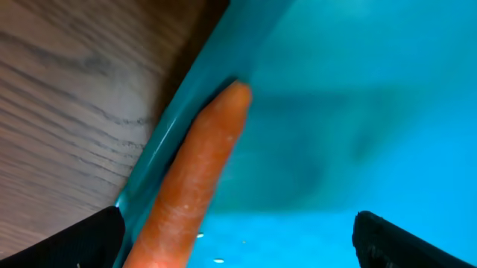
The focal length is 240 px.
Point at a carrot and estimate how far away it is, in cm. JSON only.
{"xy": [162, 246], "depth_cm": 10.0}
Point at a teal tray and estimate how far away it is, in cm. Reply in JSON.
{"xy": [356, 67], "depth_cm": 8.8}
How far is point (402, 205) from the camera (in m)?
0.129
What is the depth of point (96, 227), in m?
0.078
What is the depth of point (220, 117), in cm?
8.0
